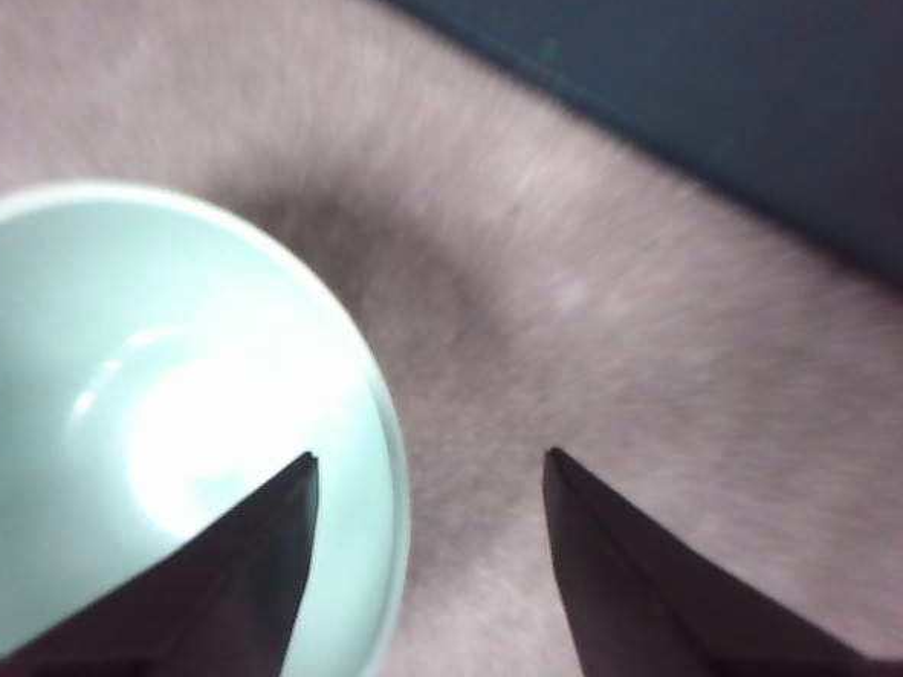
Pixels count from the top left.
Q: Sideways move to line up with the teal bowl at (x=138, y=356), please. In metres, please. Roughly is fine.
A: 0.07 metres left
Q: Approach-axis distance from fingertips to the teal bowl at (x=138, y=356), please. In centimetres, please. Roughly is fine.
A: About 6 centimetres
